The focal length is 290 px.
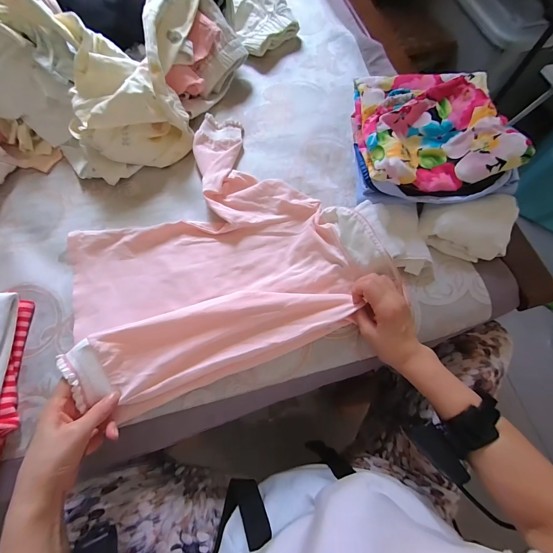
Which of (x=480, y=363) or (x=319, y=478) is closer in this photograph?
(x=319, y=478)

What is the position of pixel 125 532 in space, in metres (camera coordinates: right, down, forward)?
(-0.193, 0.326, 0.363)

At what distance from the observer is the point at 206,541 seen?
389 mm

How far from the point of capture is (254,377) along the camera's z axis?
0.396 metres

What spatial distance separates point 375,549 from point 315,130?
58.5cm

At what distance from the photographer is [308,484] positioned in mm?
396

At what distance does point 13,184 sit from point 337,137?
22.67 inches

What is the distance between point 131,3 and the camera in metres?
0.479

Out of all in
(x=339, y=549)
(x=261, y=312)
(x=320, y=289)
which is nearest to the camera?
(x=339, y=549)

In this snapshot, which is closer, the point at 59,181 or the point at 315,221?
the point at 315,221

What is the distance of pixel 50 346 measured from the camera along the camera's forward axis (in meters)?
0.393

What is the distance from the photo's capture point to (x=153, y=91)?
1.483 ft

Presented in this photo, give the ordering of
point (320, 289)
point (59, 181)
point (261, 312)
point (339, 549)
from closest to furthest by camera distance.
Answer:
point (339, 549) < point (261, 312) < point (320, 289) < point (59, 181)

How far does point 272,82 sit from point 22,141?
47.0 cm

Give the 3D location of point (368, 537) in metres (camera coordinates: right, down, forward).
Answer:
(0.077, 0.220, 0.240)

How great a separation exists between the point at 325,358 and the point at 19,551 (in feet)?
1.183

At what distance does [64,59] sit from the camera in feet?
1.529

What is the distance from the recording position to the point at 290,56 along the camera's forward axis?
2.017ft

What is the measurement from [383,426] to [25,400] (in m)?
0.541

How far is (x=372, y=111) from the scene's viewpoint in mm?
463

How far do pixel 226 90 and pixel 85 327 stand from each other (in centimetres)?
50.2

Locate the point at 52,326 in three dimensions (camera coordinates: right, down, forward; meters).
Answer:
(-0.319, 0.071, 0.406)
